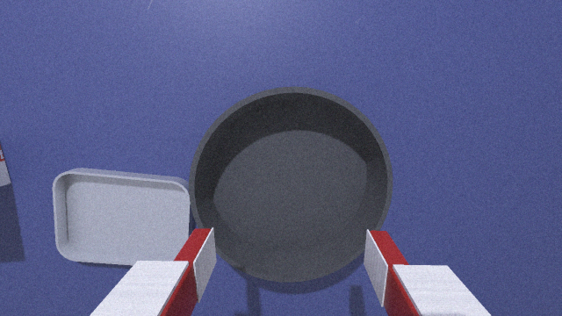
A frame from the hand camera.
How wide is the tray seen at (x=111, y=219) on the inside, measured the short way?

2.5 inches

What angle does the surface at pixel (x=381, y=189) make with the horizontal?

83°

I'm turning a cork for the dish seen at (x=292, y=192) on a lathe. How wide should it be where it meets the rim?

4.7 inches

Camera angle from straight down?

12°

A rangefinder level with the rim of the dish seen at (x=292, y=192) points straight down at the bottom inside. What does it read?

1.0 inches

